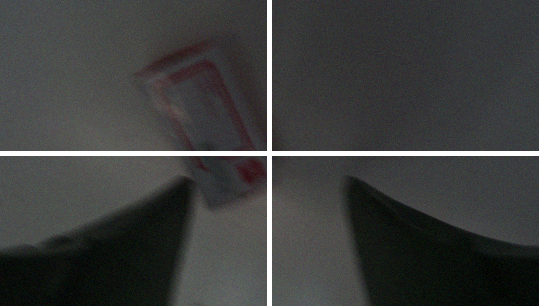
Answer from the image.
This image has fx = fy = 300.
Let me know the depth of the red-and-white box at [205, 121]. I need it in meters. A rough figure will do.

0.13 metres

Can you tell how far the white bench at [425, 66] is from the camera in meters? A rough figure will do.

0.14 metres

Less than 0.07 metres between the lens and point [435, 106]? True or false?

false

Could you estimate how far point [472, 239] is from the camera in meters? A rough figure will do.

0.07 metres

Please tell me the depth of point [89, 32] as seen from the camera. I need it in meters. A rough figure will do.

0.13 metres

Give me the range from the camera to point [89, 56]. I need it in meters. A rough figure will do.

0.14 metres

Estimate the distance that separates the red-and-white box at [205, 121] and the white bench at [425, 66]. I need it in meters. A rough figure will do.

0.10 metres

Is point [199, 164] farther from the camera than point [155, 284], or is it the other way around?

point [199, 164]

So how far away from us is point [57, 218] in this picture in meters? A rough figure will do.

0.17 metres

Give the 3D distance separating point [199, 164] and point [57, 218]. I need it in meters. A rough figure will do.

0.10 metres

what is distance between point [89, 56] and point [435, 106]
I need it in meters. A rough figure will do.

0.17 metres

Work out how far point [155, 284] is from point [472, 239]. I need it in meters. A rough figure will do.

0.10 metres

